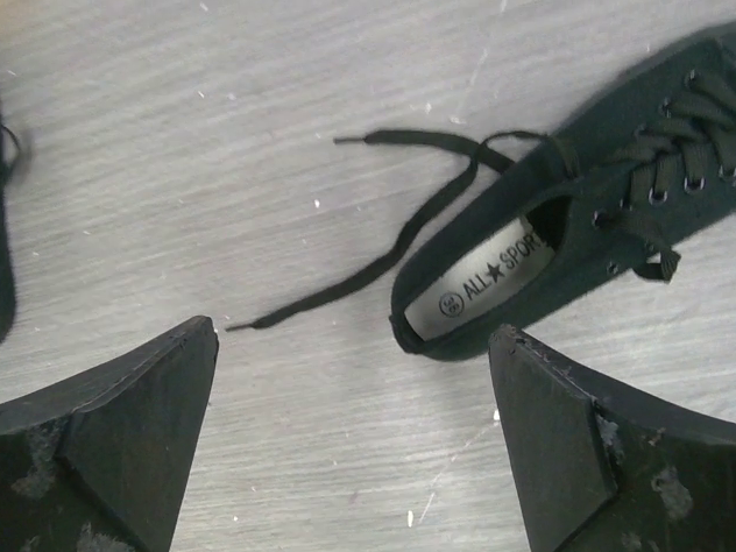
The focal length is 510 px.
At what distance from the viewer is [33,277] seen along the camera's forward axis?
34.9 centimetres

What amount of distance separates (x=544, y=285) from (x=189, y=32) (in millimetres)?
276

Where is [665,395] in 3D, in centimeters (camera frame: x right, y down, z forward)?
(15.8, 6.3, 26.8)

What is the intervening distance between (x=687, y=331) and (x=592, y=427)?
0.732 feet

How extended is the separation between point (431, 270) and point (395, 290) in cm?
3.2

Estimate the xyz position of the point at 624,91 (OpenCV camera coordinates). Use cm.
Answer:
(12.5, -9.0, 24.5)

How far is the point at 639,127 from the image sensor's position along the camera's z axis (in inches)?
9.23

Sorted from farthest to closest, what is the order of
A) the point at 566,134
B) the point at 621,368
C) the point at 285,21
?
1. the point at 285,21
2. the point at 621,368
3. the point at 566,134

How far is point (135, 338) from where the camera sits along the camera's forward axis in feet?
1.088

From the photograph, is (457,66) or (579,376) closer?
(579,376)

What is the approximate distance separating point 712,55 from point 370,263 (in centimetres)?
19.6

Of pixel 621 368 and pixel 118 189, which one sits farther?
pixel 118 189

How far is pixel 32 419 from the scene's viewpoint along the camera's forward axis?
0.242 ft

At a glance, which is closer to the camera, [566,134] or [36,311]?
[566,134]

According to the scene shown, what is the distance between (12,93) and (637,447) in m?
0.437

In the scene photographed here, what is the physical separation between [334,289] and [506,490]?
0.151 meters

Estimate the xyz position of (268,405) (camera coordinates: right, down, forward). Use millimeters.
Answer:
(-62, 81, 312)

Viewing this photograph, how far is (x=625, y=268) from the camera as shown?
0.771 feet

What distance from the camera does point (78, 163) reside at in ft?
1.125

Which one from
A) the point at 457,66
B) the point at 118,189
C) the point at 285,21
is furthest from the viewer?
the point at 118,189

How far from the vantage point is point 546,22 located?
0.283 meters

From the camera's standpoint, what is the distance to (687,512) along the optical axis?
0.202 ft

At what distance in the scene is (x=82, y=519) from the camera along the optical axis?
3.10 inches
